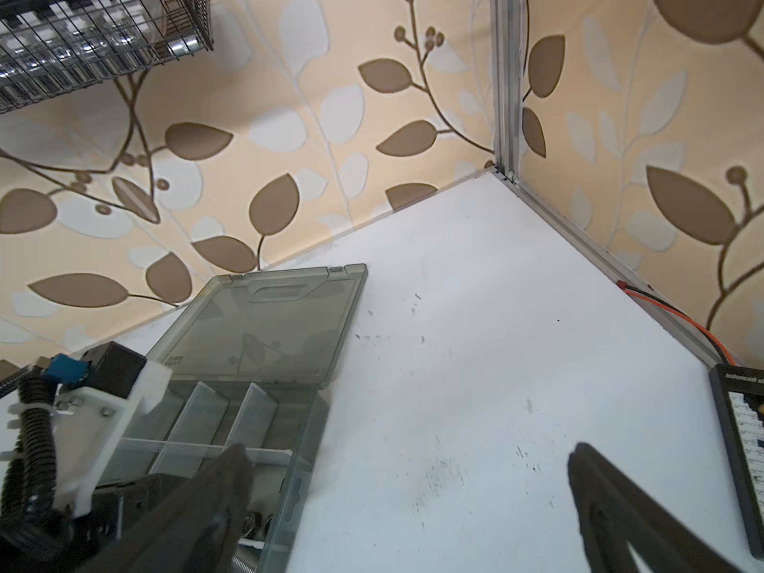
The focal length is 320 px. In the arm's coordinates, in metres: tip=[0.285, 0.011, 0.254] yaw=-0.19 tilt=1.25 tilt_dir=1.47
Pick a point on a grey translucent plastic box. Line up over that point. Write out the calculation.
Grey translucent plastic box: pixel (251, 347)
Going straight down, the gripper lands at: (477, 558)
Offset right in the picture ≈ -0.287 m
Offset up in the picture ≈ 0.226 m
Picture right, in the arm's axes = (cos(yaw), sin(yaw)) = (cos(-0.19), sin(-0.19)) = (0.982, -0.189)
Picture up, in the arm's axes = (-sin(yaw), cos(yaw)) = (0.189, 0.982)
Move = offset right * picture right + offset up * picture up = -0.287 * (0.982, -0.189) + 0.226 * (0.189, 0.982) = (-0.239, 0.276) m
Target = tip + move = (0.285, 0.011) + (-0.239, 0.276) = (0.046, 0.287) m
Distance to move = sqrt((-0.239)^2 + 0.276^2) = 0.365 m
Lined up already (within 0.02 m)? 0.365 >= 0.02, so no
